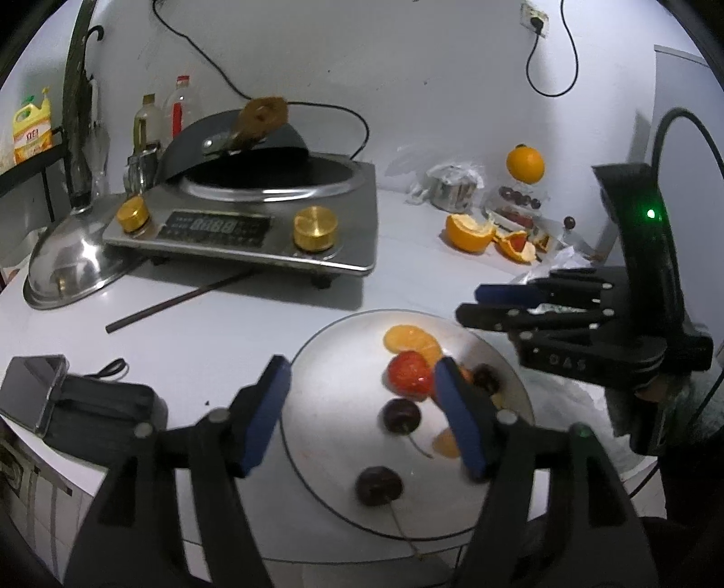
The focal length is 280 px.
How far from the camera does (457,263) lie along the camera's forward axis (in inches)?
16.13

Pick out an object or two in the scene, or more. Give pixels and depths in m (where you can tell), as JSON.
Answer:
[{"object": "steel lid", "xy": [73, 266]}, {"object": "induction cooker", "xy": [253, 216], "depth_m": 0.261}, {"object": "chopstick", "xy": [177, 300], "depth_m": 0.251}, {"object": "glass plate", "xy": [326, 406]}, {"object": "red strawberry", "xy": [410, 374], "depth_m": 0.188}]

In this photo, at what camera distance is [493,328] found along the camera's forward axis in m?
0.163

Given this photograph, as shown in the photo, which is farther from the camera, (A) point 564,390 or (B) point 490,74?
(B) point 490,74

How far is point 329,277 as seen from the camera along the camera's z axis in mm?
301

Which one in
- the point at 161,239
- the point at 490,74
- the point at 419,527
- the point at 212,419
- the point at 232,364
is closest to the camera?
the point at 212,419

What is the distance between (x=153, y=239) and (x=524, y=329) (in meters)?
0.330

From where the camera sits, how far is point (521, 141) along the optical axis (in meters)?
0.586

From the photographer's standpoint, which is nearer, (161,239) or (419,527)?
(419,527)

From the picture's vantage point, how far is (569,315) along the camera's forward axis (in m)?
0.122

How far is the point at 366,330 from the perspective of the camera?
0.233 m

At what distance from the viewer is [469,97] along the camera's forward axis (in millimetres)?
524

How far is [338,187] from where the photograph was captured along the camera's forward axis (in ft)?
1.096

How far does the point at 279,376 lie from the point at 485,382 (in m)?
0.163

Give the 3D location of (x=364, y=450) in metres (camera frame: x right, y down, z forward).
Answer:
(0.003, 0.104, 0.162)

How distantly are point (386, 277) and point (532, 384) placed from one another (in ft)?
0.704

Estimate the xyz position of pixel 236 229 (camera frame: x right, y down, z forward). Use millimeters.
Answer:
(-119, -61, 246)

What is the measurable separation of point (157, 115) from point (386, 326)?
702 mm
